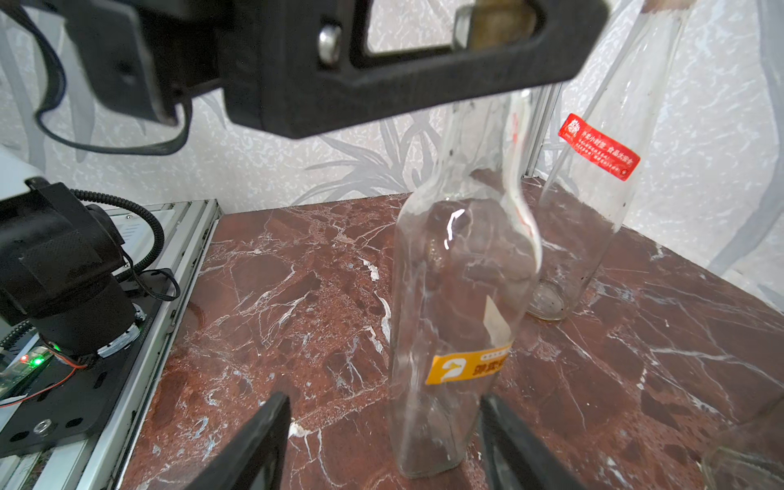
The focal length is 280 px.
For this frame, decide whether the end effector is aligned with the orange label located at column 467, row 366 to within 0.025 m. No
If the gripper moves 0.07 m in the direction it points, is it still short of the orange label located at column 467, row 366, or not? No
